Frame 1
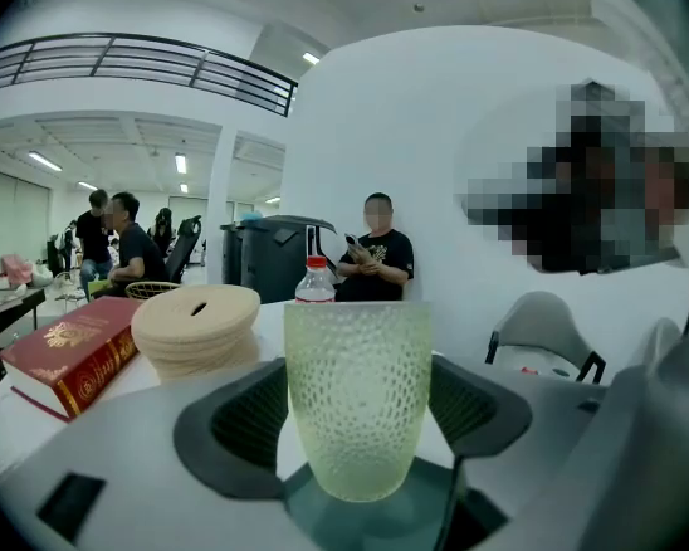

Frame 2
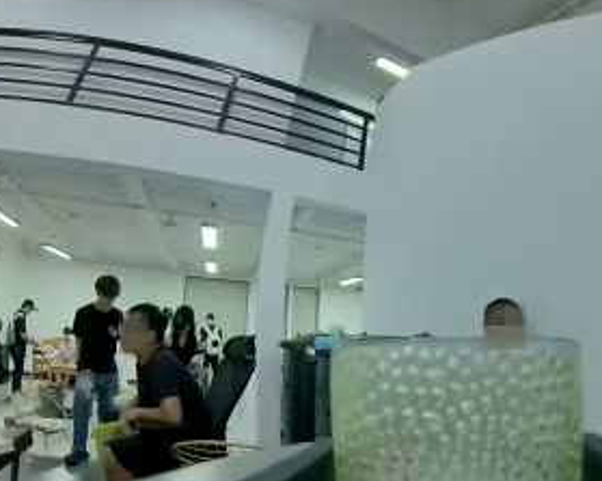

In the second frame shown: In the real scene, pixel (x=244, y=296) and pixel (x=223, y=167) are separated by 480cm, point to point.
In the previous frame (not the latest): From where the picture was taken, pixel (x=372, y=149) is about 135cm away.
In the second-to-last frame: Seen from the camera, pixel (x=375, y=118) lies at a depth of 130cm.
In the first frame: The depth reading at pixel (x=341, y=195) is 165cm.
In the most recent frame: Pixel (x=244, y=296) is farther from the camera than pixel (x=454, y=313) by 580cm.
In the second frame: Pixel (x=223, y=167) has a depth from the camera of 319cm.
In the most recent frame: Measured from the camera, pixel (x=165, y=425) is 142cm away.
